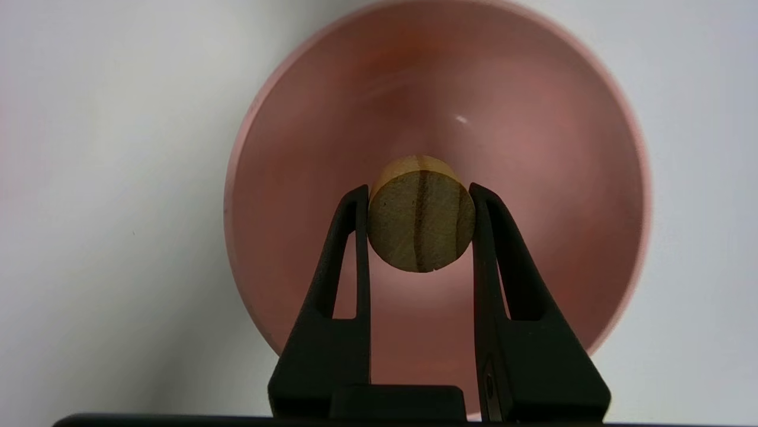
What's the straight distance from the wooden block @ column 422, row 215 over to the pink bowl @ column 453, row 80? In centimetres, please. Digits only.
9.5

